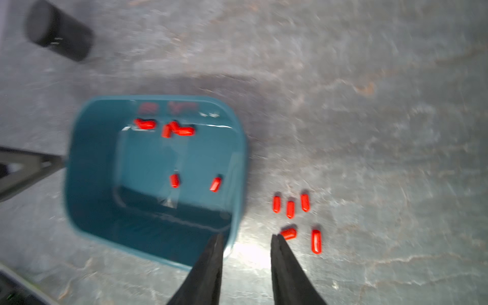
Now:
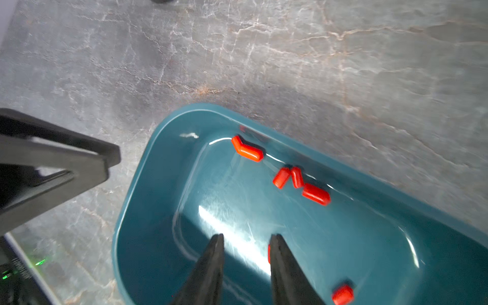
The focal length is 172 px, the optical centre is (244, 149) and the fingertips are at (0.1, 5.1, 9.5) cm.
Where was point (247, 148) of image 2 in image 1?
[144, 123]
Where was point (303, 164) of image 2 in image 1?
[174, 116]
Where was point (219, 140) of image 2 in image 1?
[130, 126]
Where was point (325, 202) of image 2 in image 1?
[192, 133]
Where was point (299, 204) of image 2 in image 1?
[181, 142]
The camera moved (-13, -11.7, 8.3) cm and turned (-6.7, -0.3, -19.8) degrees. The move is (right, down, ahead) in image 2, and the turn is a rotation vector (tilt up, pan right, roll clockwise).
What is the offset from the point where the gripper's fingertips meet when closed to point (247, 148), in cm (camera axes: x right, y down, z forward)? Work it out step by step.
Match in image 1: (144, 123)
Lens distortion: small
Corrected for the turn = (144, 123) rotated by (6.7, 0.3, 19.8) degrees = (160, 69)
Disparity in x = 160 - 247 = -87 px
Pixels from centre = 160 - 244 = -84 px
Depth = (focal length · move right - pixels from centre · move ahead) / disparity = (172 · (-13) - (-84) · 8.3) / (-87) = (-2236 - (-697.2)) / (-87) = -1538.8 / (-87) = 17.7 cm
Right of the camera = (x - centre x) · depth / focal length = (247 - 244) · 17.7 / 172 = 0.3 cm
Down from the camera = (y - centre y) · depth / focal length = (148 - 149) · 17.7 / 172 = -0.1 cm
From the fingertips = (right, down, depth) - fingertips = (0.3, -0.1, 17.7) - (0.1, 5.1, 9.5) = (0.2, -5.2, 8.2) cm
Between the fingers? no
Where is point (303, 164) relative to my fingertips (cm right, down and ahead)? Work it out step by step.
Match in image 1: (174, 116)
Lens distortion: small
Corrected for the turn = (174, 116) rotated by (6.7, 0.3, 19.8) degrees = (192, 72)
Disparity in x = 192 - 303 = -111 px
Pixels from centre = 192 - 244 = -52 px
Depth = (focal length · move right - pixels from centre · move ahead) / disparity = (172 · (-13) - (-52) · 8.3) / (-111) = (-2236 - (-431.6)) / (-111) = -1804.4 / (-111) = 16.3 cm
Right of the camera = (x - centre x) · depth / focal length = (303 - 244) · 16.3 / 172 = 5.6 cm
Down from the camera = (y - centre y) · depth / focal length = (164 - 149) · 16.3 / 172 = 1.4 cm
From the fingertips = (right, down, depth) - fingertips = (5.6, 1.4, 16.3) - (0.1, 5.1, 9.5) = (5.5, -3.7, 6.8) cm
Between the fingers? no
